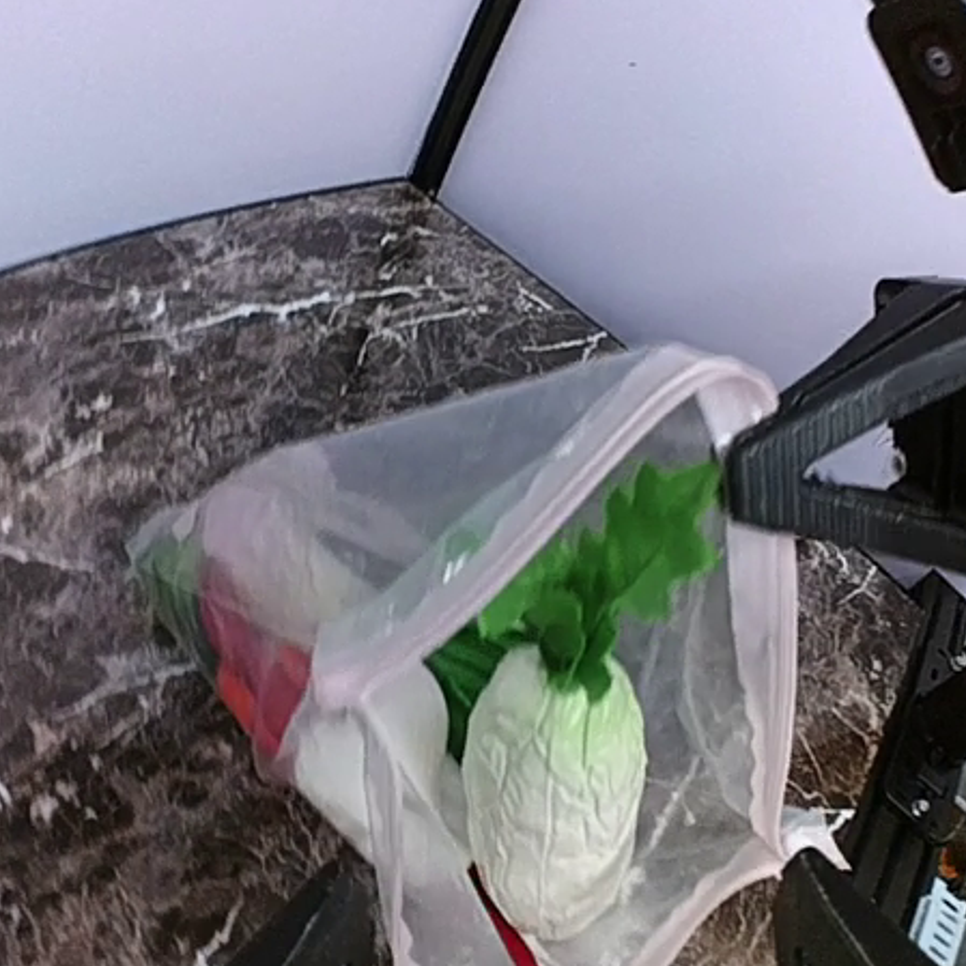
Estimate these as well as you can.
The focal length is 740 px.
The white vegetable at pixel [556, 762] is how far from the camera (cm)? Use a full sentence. Relative to the camera, the white vegetable at pixel [556, 762] sits at a depth of 16.5 cm.
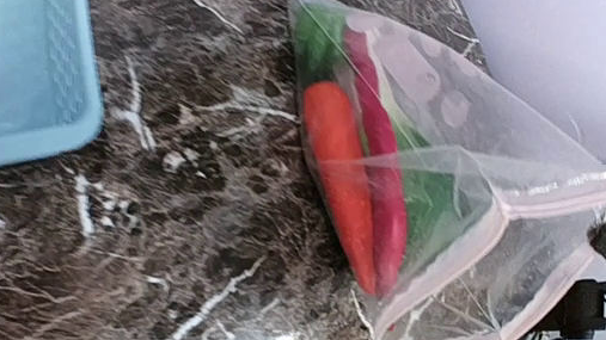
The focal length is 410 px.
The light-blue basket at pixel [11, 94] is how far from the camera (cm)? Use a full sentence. Relative to the camera, the light-blue basket at pixel [11, 94] sits at a depth of 22.5 cm.
